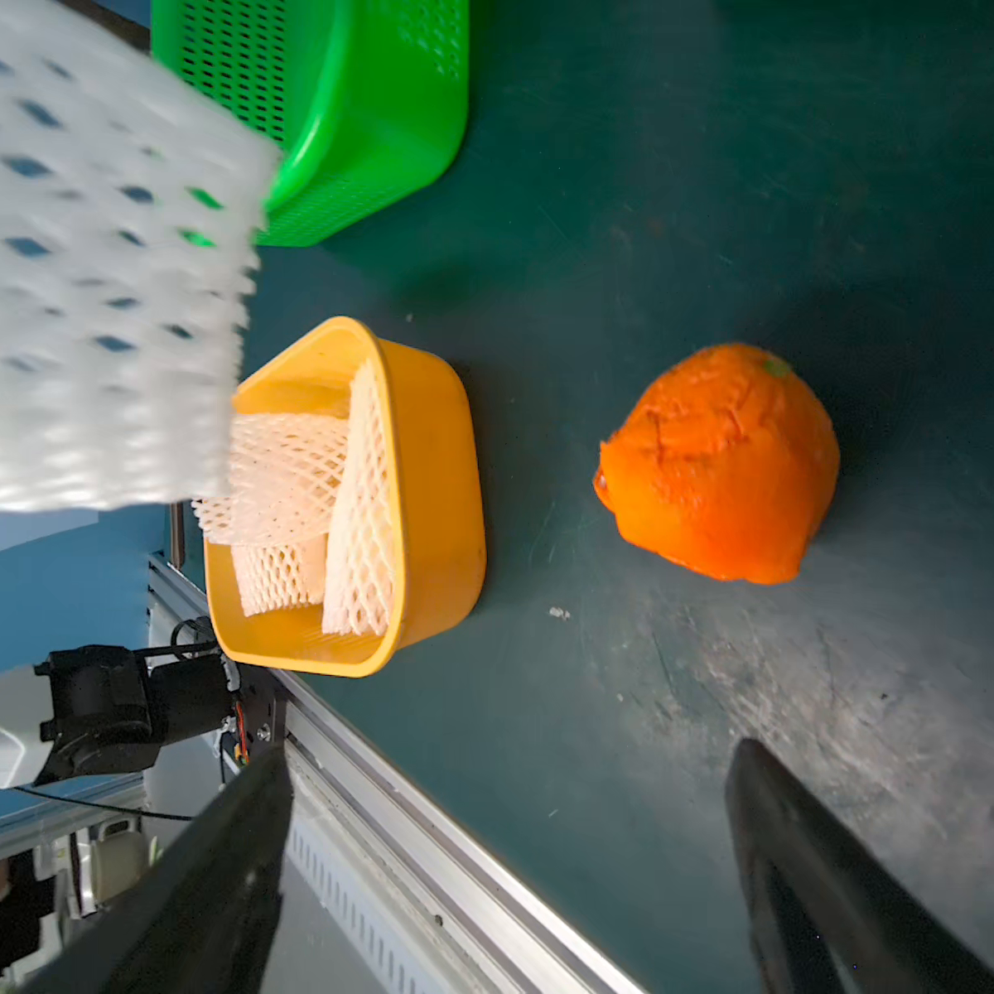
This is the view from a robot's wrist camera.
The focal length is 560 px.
### Can you estimate how wide the orange at (719, 460) actually is?
Options: 37 mm | 59 mm
59 mm

### For this image, determine the depth of the yellow tray at (305, 381).
Options: 224 mm | 344 mm | 528 mm
344 mm

### Compare the green perforated basket at (343, 77) with the orange at (719, 460): which one is closer to the camera?
Options: the green perforated basket | the orange
the orange

